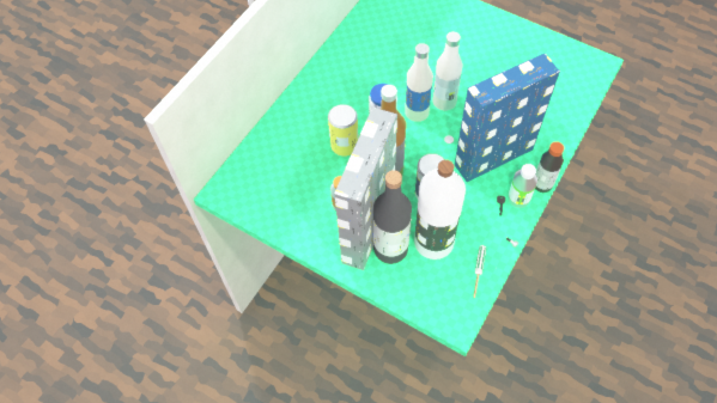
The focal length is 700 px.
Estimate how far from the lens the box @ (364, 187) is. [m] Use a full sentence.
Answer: Looking through the camera, the box @ (364, 187) is about 1.26m away.
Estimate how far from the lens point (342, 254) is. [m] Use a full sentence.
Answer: Looking through the camera, point (342, 254) is about 1.48m away.
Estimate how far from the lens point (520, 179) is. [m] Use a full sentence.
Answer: Looking through the camera, point (520, 179) is about 1.51m away.
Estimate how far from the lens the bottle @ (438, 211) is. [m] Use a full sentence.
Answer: Looking through the camera, the bottle @ (438, 211) is about 1.34m away.
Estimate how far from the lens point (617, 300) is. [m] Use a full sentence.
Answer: Looking through the camera, point (617, 300) is about 2.23m away.
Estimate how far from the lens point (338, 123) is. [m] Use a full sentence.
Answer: Looking through the camera, point (338, 123) is about 1.56m away.
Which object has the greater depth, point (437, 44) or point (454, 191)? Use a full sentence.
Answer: Of point (437, 44) and point (454, 191), the camera is farther from point (437, 44).
